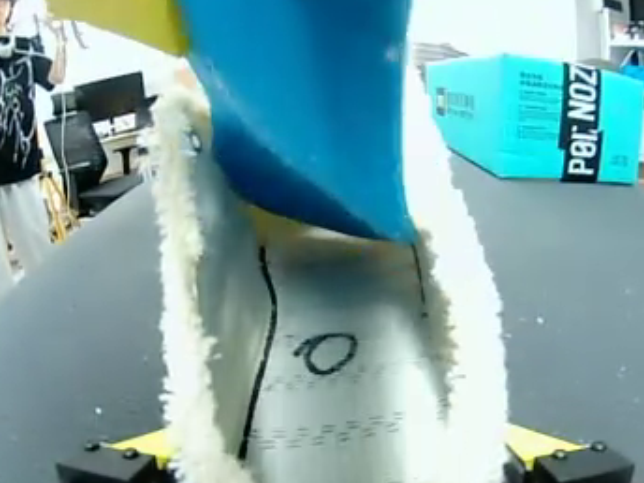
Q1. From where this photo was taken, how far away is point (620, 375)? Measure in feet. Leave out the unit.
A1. 0.4

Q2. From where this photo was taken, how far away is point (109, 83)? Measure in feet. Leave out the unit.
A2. 8.4

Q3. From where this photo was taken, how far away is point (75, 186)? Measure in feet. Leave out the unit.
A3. 6.8

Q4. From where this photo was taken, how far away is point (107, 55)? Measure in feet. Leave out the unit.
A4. 8.9

